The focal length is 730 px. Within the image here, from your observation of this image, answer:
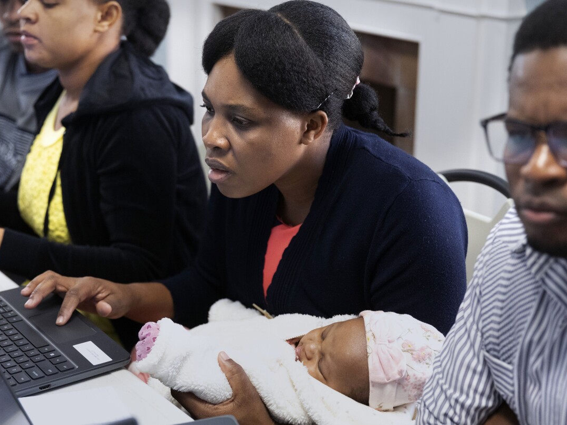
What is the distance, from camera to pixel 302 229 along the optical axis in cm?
141

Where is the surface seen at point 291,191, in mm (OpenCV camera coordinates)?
(16, -41, 1453)

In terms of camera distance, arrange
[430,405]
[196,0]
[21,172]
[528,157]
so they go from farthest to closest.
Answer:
[196,0], [21,172], [430,405], [528,157]

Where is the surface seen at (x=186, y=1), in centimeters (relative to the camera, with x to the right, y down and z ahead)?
(-44, -95, 330)

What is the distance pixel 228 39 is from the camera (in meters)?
1.31

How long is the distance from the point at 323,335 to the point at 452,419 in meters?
0.34

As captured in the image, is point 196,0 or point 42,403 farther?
point 196,0

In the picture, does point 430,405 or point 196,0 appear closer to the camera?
point 430,405

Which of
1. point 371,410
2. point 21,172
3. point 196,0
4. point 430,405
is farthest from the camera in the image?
point 196,0

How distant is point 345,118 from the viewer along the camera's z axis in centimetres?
147

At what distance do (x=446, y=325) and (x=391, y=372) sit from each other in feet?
0.58

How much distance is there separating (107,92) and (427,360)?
1.05 meters

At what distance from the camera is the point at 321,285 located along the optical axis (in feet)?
4.54

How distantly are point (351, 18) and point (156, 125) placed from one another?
1.06 meters

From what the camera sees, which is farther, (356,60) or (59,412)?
(356,60)

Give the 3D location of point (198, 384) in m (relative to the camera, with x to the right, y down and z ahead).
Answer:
(-0.13, 0.27, 1.13)

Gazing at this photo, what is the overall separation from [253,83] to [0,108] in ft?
4.40

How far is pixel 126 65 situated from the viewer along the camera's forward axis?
6.13ft

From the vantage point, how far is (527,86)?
28.5 inches

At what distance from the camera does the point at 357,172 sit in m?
1.35

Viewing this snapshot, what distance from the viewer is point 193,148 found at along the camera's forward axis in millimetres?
1915

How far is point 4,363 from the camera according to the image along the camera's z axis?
1.17m

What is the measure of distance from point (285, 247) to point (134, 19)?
84cm
